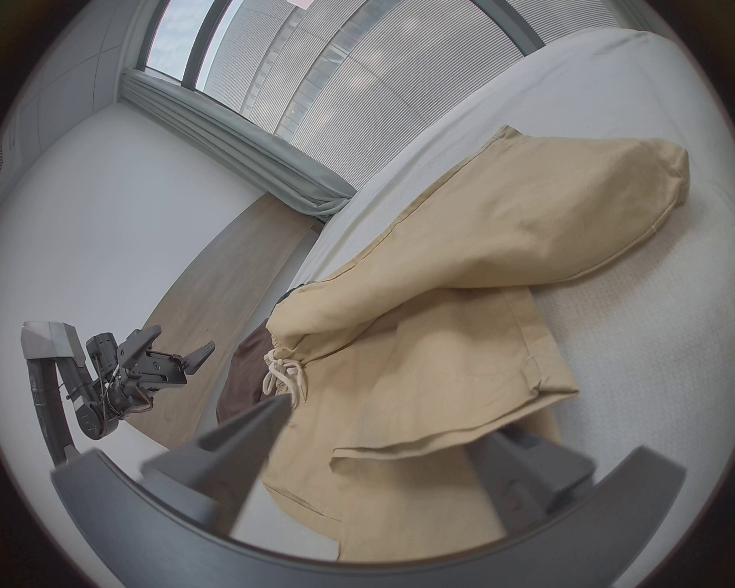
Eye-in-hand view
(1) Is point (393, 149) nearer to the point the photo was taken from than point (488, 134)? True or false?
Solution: false
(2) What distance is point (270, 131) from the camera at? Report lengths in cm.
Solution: 96.1 centimetres
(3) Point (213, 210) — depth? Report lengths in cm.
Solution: 90.7 centimetres
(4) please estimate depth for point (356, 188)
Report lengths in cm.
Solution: 120.9 centimetres
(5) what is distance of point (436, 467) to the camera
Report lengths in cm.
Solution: 7.3 centimetres
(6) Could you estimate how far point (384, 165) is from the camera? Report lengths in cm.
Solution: 106.4 centimetres
